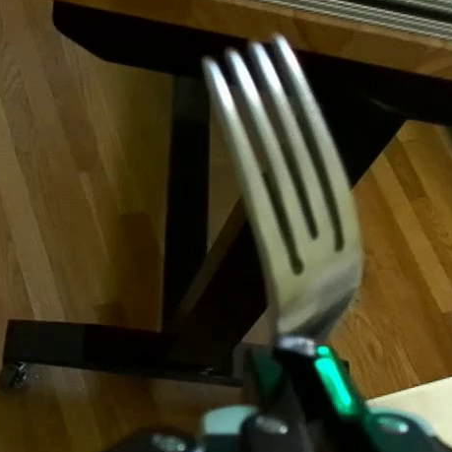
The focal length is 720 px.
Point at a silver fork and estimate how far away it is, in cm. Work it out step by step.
Position in the image: (290, 172)
Endpoints: (244, 203), (345, 175)
Size in the image = √((345 − 244)² + (203 − 175)²) = 105 px
Real size ≈ 2.1 cm
Depth = focal length × real size ÷ size in the image = 720 × 2.1 ÷ 105 = 14.4 cm
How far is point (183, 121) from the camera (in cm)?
150.0
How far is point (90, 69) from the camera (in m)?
1.621
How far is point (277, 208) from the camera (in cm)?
14.4
